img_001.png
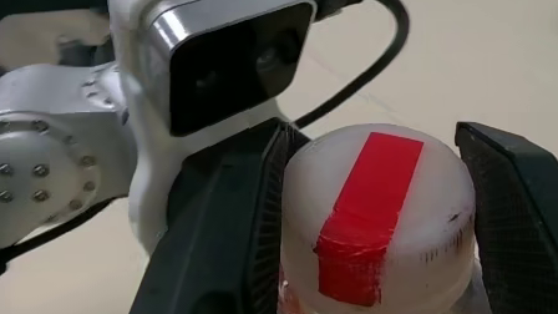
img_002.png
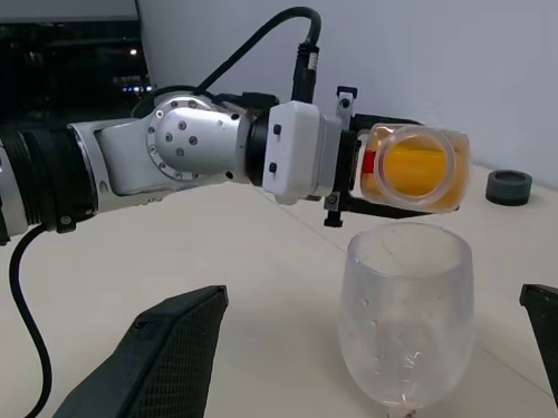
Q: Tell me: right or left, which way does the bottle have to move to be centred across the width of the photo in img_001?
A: Left.
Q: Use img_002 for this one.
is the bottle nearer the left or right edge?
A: Right.
